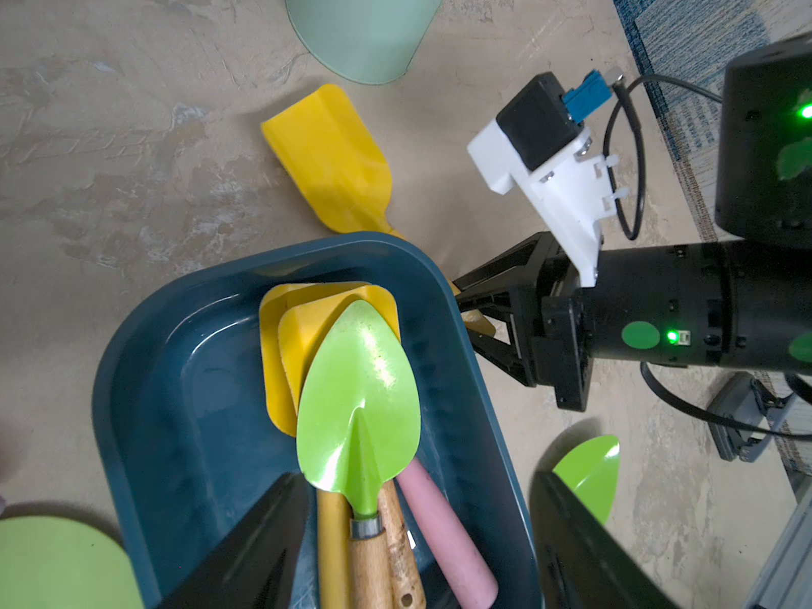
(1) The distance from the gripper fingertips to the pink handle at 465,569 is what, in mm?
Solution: 143 mm
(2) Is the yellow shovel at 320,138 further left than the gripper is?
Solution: Yes
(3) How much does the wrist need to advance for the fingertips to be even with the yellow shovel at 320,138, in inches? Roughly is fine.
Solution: 8 in
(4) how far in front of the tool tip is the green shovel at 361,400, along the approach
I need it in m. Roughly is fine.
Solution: 0.08 m
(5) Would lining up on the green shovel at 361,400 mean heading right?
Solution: No
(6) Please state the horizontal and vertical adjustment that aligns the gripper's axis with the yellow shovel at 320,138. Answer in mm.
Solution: 69 mm to the left, 72 mm up
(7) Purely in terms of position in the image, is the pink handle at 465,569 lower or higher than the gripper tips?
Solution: Lower
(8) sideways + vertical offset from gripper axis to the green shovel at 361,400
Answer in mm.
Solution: 33 mm to the left, 44 mm down
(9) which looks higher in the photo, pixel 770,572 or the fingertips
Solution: The fingertips
